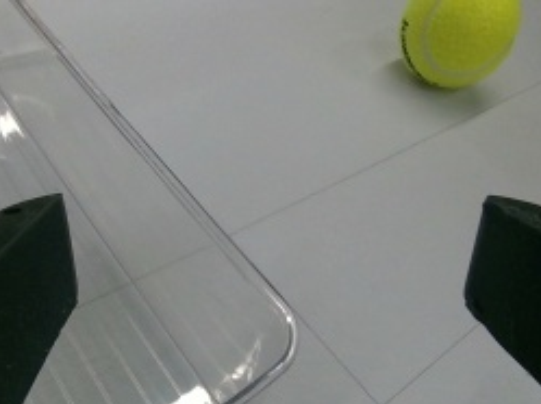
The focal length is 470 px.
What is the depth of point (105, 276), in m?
0.181
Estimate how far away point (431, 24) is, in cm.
26.6
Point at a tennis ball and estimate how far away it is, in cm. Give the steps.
Pixel: (457, 31)
Opposite edges: (403, 44), (511, 44)
Apparent span = 511 - 403 = 108 px
Real span ~ 5.9 cm
Depth = focal length * real span / apparent span = 470 * 5.9 / 108 = 25.7 cm
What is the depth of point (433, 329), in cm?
18.8
